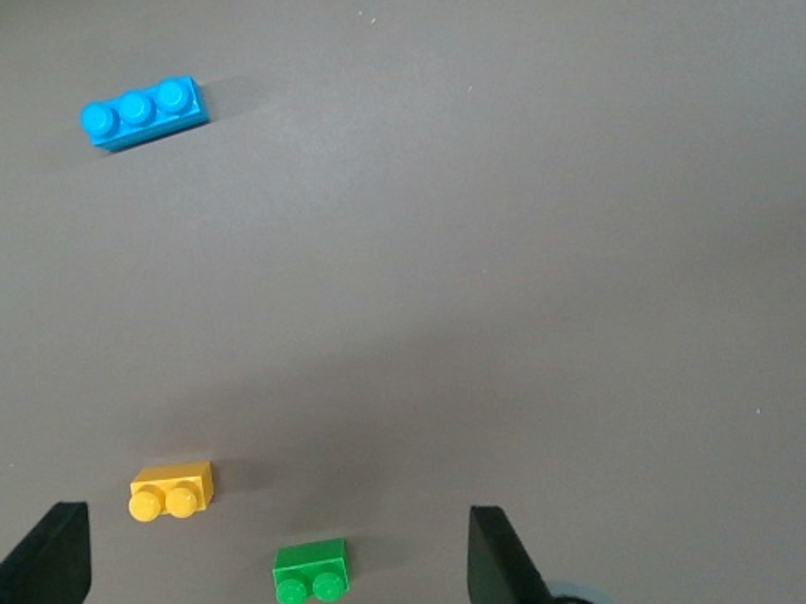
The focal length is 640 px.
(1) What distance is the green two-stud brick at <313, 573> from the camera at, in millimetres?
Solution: It's about 546 millimetres away.
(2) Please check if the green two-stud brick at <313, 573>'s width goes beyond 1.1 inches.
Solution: yes
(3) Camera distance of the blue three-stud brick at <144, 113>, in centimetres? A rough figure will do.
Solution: 52 centimetres or so.
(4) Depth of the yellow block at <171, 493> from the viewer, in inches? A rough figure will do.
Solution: The yellow block at <171, 493> sits about 21 inches away.
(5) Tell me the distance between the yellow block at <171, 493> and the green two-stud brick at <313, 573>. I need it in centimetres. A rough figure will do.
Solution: roughly 14 centimetres
